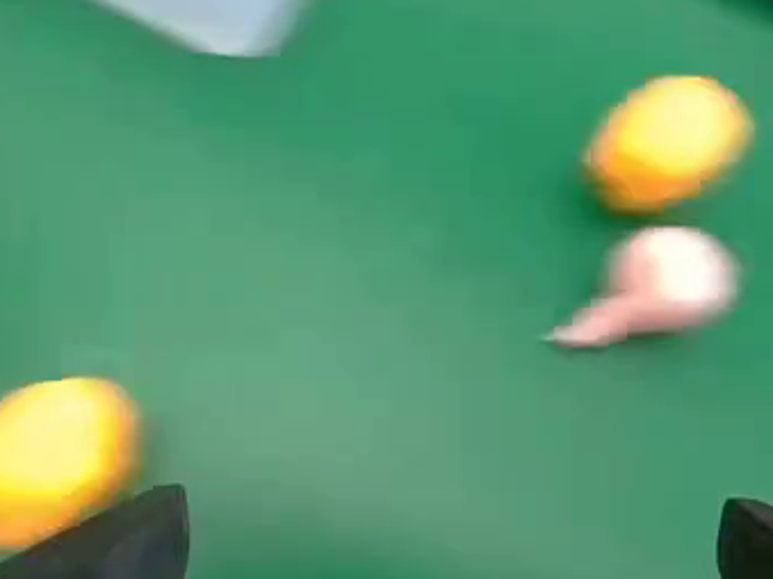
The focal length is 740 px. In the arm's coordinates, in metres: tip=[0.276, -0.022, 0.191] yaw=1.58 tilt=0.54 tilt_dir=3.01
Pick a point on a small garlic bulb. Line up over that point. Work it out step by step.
Small garlic bulb: pixel (671, 267)
Going straight down, the gripper lands at: (373, 525)
Offset right in the picture ≈ 0.125 m
Offset up in the picture ≈ 0.109 m
Picture right, in the arm's axes = (cos(yaw), sin(yaw)) = (cos(1.58), sin(1.58)) = (-0.009, 1.000)
Picture up, in the arm's axes = (-sin(yaw), cos(yaw)) = (-1.000, -0.009)
Move = offset right × picture right + offset up × picture up = 0.125 × (-0.009, 1.000) + 0.109 × (-1.000, -0.009) = (-0.110, 0.124) m
Target = tip + move = (0.276, -0.022) + (-0.110, 0.124) = (0.166, 0.102) m
Length of the move = √((-0.110)² + 0.124²) = 0.166 m
Lined up already (within 0.02 m)? 0.166 ≥ 0.02, so no
